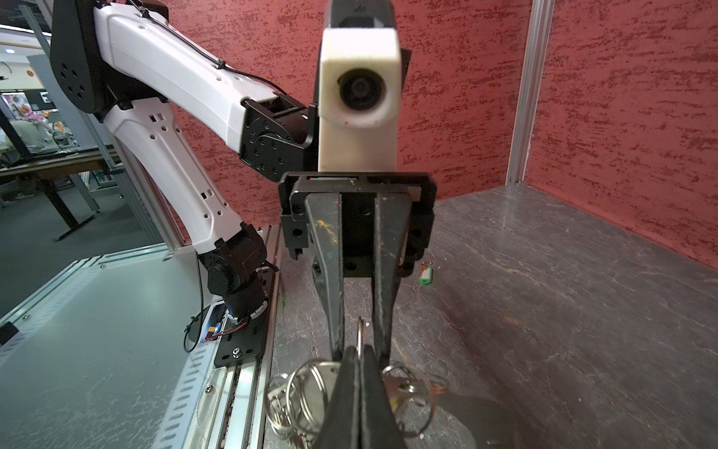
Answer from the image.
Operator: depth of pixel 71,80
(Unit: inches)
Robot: Depth: 11.3 inches.
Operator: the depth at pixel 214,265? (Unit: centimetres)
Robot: It's roughly 35.7 centimetres from the lens.
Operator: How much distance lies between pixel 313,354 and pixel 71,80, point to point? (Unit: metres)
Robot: Roughly 0.433 metres.
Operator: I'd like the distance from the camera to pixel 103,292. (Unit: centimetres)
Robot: The depth is 56.6 centimetres.
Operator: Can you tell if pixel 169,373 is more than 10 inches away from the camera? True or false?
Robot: True
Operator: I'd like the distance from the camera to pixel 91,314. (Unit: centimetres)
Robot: 50.5 centimetres, roughly.
